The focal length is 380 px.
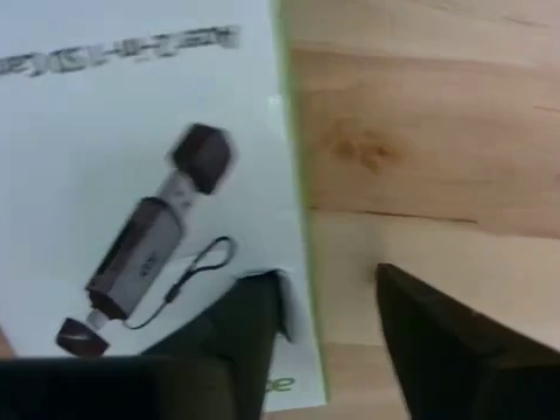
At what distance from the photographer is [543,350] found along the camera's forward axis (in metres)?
0.058

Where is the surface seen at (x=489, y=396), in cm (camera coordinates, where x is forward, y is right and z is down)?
(5.4, 3.1, 2.8)

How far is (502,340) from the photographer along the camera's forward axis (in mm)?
61

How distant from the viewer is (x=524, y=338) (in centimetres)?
6.2

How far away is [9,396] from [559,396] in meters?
0.058

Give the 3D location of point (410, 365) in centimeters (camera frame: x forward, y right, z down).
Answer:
(8.1, 2.9, 3.4)

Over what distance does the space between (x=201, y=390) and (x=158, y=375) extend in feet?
0.038

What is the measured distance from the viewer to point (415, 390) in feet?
0.259

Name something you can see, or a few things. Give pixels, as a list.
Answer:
- flat white packet (92, 152)

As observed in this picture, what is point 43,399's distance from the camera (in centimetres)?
3.6

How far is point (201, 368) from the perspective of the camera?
4.5cm

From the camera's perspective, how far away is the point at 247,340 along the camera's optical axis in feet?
0.224

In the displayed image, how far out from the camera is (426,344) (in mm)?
73

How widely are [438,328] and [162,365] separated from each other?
0.053m
